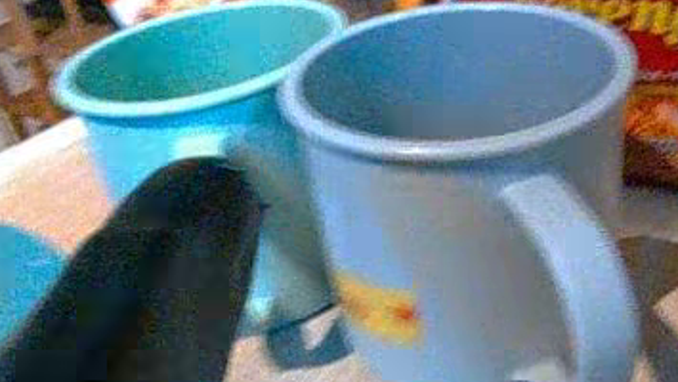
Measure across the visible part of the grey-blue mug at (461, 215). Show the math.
Physical size ≈ 6.9 cm
Edge pixels: (318, 219), (618, 212)
Size in the image = √((618 − 318)² + (219 − 212)²) = 300 px
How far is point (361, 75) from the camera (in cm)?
20.9
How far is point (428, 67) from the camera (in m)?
0.218
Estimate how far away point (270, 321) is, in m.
0.219
